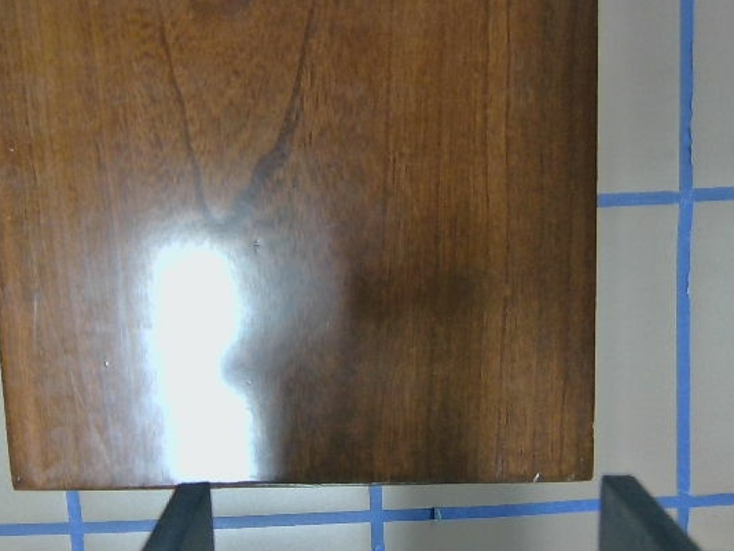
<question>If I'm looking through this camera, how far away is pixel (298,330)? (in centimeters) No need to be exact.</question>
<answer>28cm or so.</answer>
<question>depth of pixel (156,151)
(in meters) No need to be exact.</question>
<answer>0.27m, roughly.</answer>
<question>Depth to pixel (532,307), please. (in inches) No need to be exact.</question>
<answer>It's about 11in away.</answer>
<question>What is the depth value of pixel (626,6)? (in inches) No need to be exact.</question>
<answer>Depth: 19in.</answer>
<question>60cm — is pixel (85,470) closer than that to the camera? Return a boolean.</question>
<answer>true</answer>
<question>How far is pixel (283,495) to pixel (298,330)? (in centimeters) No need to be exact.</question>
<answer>Around 29cm.</answer>
